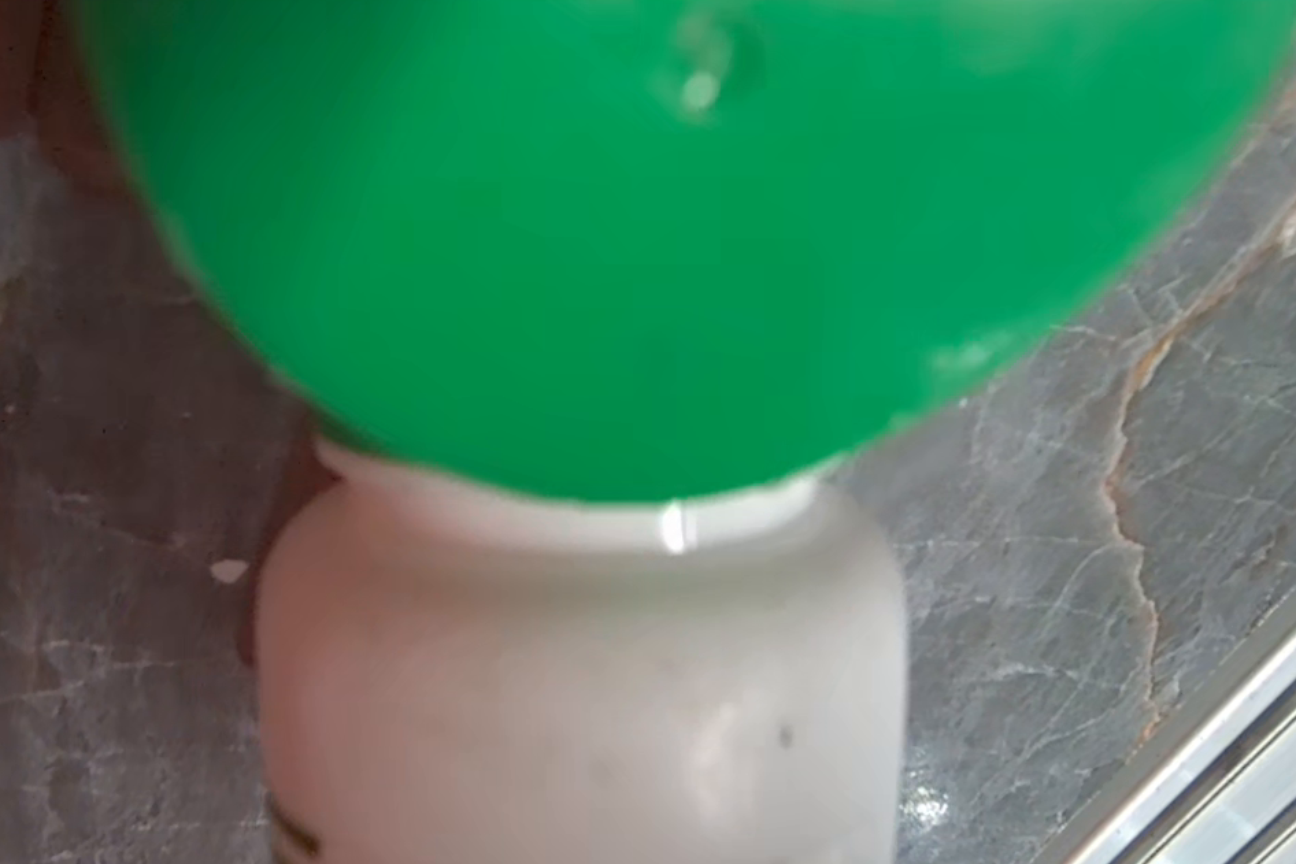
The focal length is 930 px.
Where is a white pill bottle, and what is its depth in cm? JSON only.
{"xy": [585, 746], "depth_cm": 5.3}
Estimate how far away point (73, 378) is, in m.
0.116
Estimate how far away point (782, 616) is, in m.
0.057
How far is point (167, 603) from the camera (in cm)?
13.4
